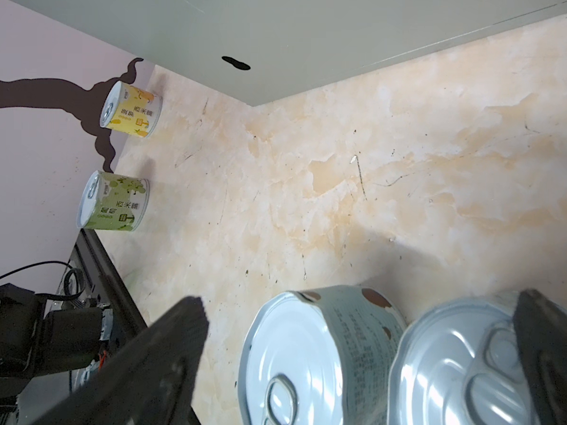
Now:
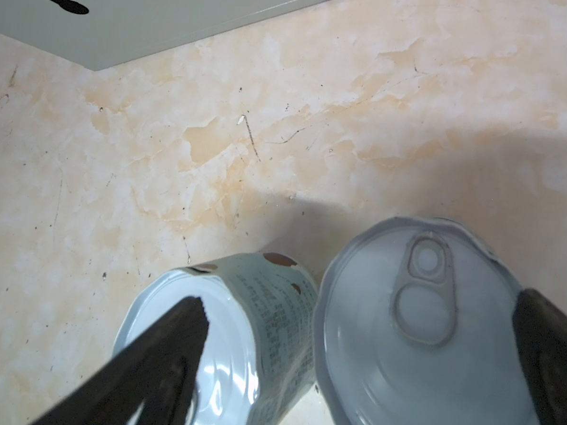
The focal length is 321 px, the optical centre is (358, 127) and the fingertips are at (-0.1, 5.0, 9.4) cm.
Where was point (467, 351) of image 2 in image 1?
out of view
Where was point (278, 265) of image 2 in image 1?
[374, 305]
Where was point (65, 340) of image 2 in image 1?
[219, 316]
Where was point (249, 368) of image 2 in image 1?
[336, 398]
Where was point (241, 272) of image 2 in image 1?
[338, 307]
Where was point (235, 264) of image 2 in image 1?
[335, 297]
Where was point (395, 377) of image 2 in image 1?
out of view
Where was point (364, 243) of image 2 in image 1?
[444, 315]
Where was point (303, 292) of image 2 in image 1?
[393, 337]
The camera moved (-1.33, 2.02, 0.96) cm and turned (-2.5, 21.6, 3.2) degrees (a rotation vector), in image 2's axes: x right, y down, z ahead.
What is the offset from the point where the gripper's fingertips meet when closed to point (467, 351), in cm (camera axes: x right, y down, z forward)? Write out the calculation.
Same point in image 1: out of view, so can't triangulate
Depth ≈ 9.8 cm
Right of the camera ≈ 3.4 cm
Down from the camera ≈ 6.4 cm
From the fingertips = (right, down, depth) - fingertips = (3.4, 6.4, 9.8) - (-0.1, 5.0, 9.4) = (3.5, 1.4, 0.4) cm
Is that point where the fingertips would close? maybe
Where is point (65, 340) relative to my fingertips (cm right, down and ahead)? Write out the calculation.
Same point in image 1: (219, 316)
Lens distortion: small, but non-square pixels can throw off triangulation
Depth ≈ 22.6 cm
Right of the camera ≈ -20.5 cm
Down from the camera ≈ 14.2 cm
From the fingertips = (right, down, depth) - fingertips = (-20.5, 14.2, 22.6) - (-0.1, 5.0, 9.4) = (-20.4, 9.2, 13.2) cm
Is that point where the fingertips would close? no
